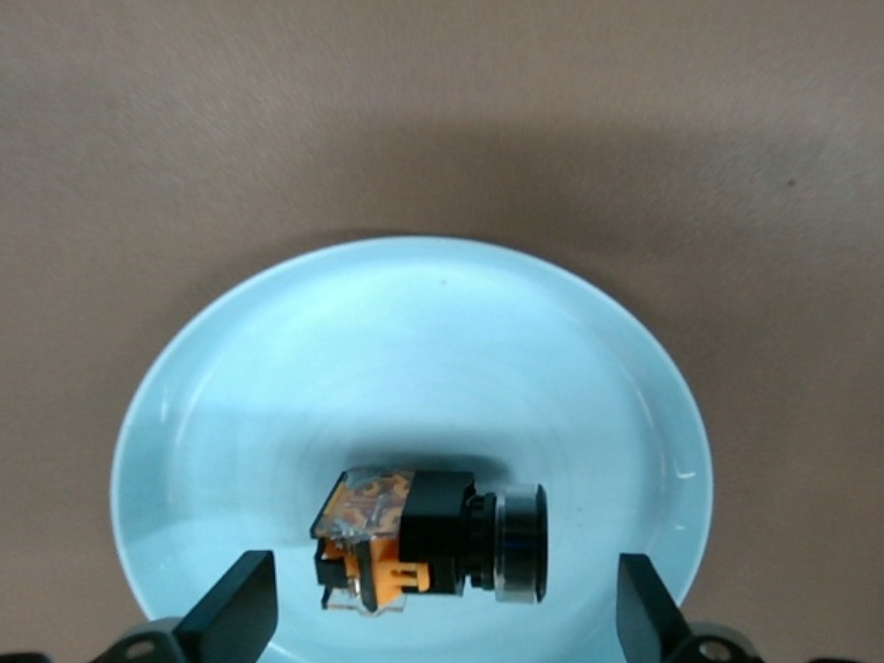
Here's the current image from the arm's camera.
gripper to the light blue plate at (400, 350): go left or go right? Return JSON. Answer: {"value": "left"}
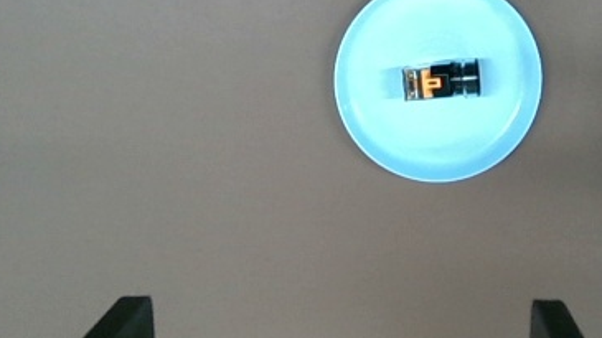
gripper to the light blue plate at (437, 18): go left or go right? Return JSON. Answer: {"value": "right"}
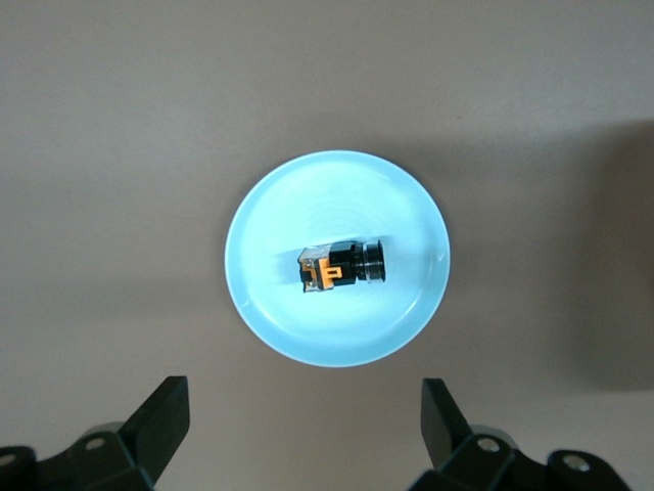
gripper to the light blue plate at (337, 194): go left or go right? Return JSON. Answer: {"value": "right"}
